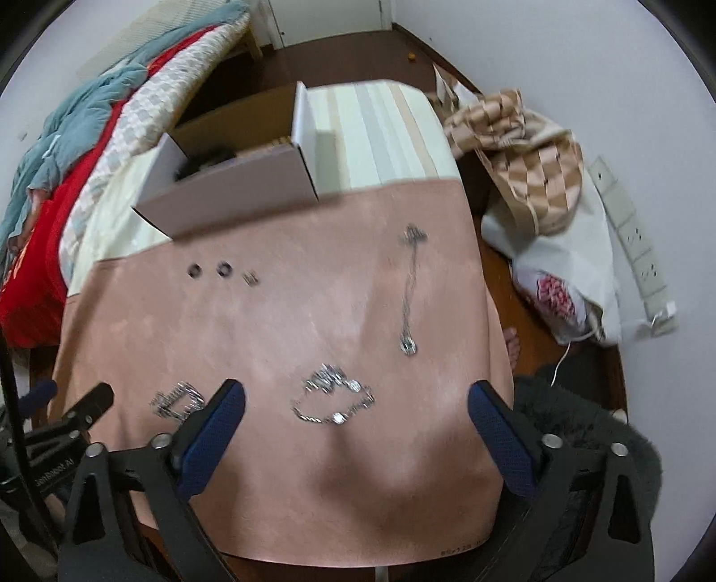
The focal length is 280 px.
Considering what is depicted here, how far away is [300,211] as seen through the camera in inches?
9.55

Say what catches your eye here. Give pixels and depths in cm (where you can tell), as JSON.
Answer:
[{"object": "cardboard box", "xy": [233, 197], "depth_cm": 22.0}, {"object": "pendant necklace", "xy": [410, 286]}, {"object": "pink cloth", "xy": [278, 322], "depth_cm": 21.1}, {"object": "looped bracelet", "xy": [334, 399]}, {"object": "tiny stud", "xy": [252, 277], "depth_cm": 22.7}]

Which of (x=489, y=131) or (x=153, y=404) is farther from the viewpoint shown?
(x=489, y=131)

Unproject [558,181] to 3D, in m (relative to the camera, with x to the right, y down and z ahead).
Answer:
(0.457, -0.278, 0.453)

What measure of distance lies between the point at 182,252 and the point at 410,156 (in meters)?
0.258

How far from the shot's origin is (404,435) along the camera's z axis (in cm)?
17.5

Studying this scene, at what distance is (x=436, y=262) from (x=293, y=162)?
140mm

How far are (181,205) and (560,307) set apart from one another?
0.636 meters

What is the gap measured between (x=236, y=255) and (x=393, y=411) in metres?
0.189

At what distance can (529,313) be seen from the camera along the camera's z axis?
603 mm

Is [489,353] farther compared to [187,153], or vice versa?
[187,153]

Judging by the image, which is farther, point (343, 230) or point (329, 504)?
point (343, 230)

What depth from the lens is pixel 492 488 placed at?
0.152 meters

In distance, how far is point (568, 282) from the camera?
43.8cm

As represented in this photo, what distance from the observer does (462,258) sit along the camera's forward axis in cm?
21.1

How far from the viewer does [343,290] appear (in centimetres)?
21.3

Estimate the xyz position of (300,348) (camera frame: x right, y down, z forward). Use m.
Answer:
(-0.041, 0.034, 0.202)

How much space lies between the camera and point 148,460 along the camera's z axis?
52 mm
